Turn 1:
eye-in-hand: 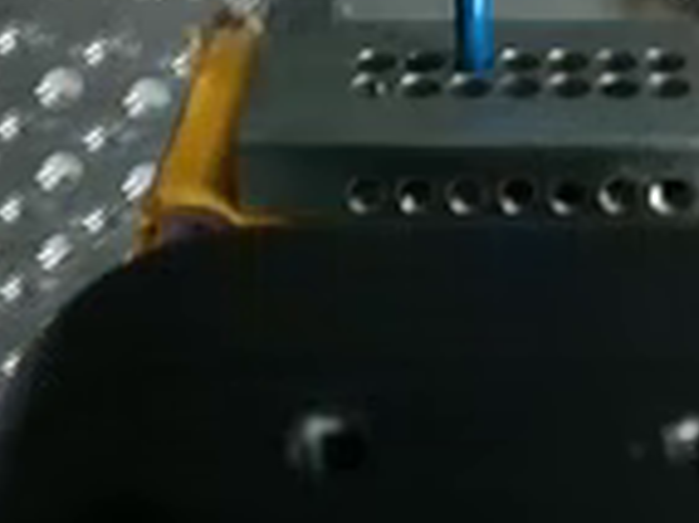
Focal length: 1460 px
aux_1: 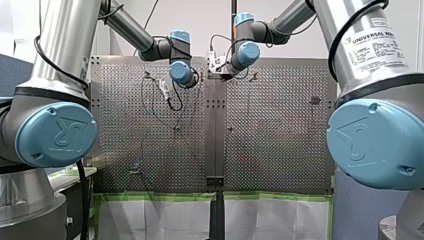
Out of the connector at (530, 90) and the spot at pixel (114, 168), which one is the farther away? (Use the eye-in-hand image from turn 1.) spot at pixel (114, 168)
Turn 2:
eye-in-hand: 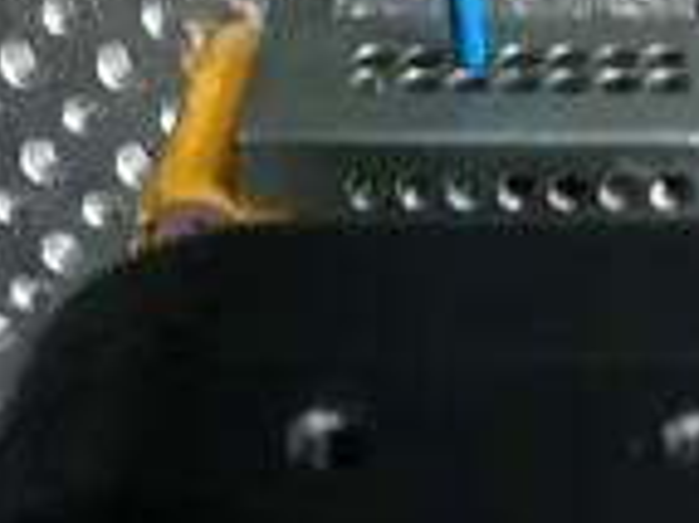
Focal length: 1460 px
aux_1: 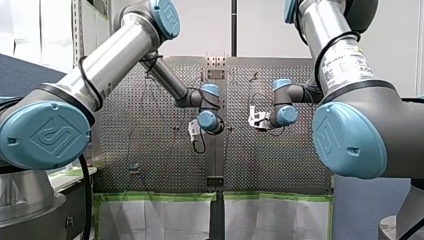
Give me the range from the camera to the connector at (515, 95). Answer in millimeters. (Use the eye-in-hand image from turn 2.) 114
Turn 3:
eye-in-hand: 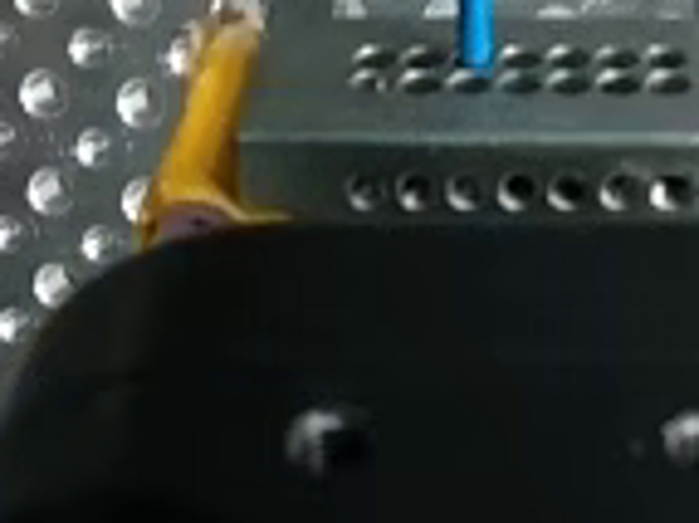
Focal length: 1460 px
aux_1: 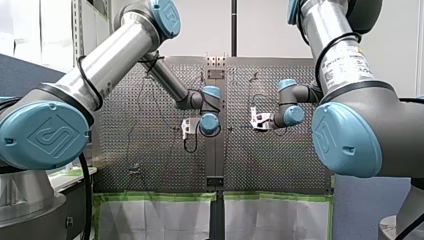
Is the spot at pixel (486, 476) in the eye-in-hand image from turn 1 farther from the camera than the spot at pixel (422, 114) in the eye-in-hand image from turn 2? No
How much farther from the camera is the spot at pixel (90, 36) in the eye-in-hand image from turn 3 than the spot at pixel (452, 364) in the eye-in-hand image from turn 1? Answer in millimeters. 210
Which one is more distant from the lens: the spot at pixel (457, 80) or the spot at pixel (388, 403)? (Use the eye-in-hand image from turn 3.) spot at pixel (457, 80)
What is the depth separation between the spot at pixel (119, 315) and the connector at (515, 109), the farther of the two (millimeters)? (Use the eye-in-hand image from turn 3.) 27
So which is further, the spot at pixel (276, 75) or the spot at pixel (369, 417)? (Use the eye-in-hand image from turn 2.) spot at pixel (276, 75)
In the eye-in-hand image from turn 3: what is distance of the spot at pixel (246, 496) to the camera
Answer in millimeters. 71
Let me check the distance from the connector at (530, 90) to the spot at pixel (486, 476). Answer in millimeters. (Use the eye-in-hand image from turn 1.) 55
